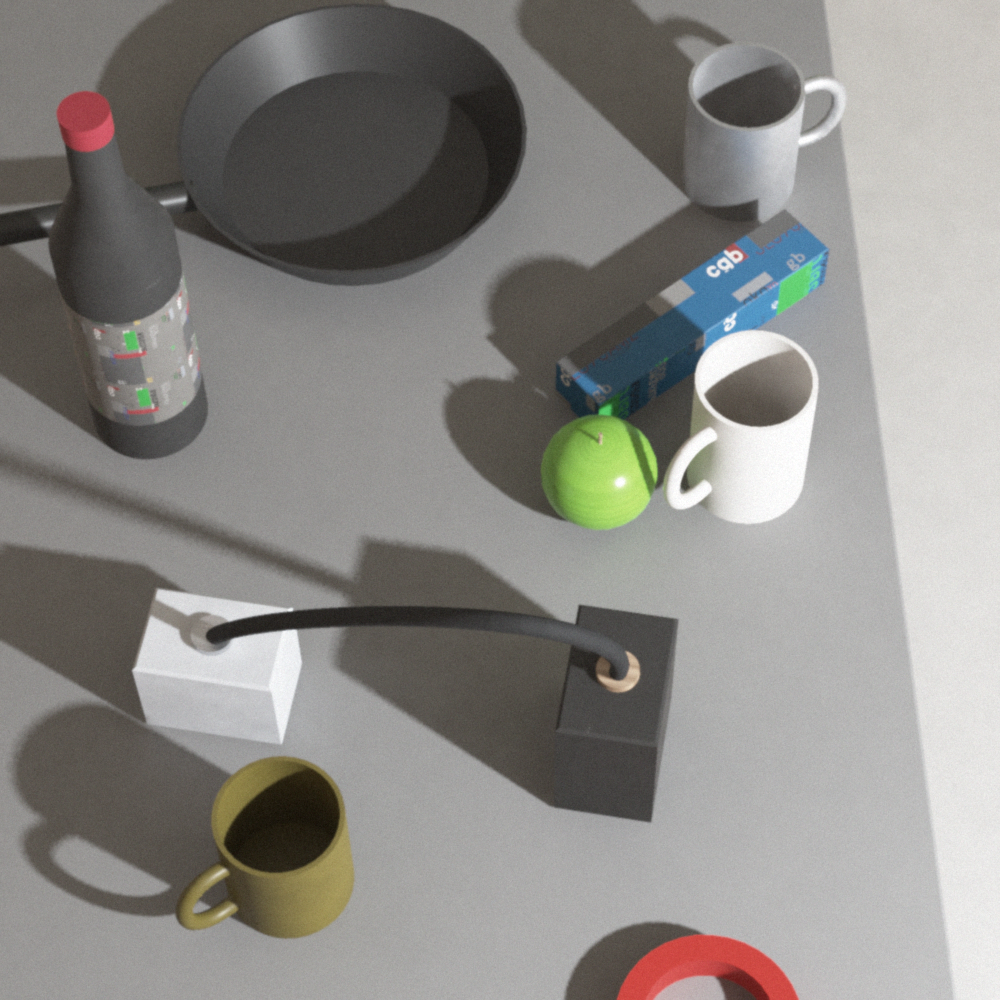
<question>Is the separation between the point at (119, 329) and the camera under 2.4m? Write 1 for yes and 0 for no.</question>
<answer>1</answer>
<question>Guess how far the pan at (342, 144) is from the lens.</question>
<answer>1.84m</answer>
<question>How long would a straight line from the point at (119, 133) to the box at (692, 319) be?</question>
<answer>0.44m</answer>
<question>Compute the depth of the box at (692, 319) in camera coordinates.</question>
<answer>1.71m</answer>
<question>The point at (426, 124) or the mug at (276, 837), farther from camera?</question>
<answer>the point at (426, 124)</answer>
